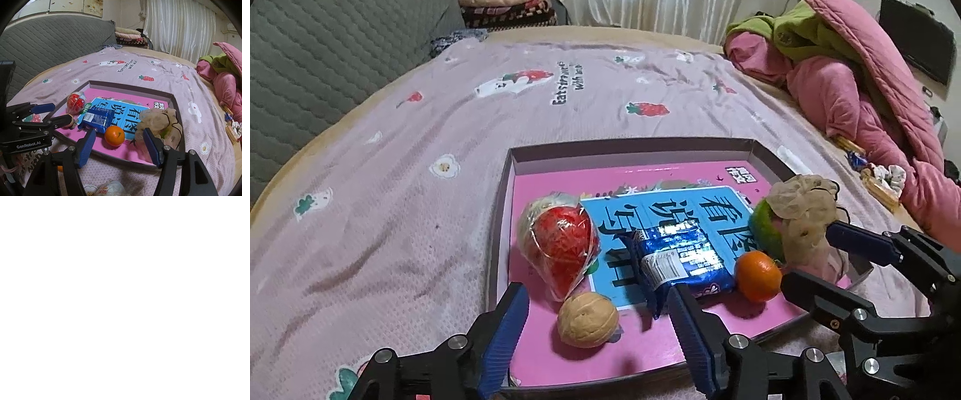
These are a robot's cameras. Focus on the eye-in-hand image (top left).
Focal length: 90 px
**Question:** How about the orange at (114, 135), does it exceed 69 mm across? Answer in JSON.
**Answer:** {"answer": false}

**Question:** Of the grey padded headboard at (53, 40) and the orange at (114, 135), which lies nearer to the camera? Answer in JSON.
**Answer:** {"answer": "orange"}

**Question:** dist the grey padded headboard at (53, 40) to the orange at (114, 135)? (Unit: mm) Answer in JSON.
**Answer:** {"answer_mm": 897}

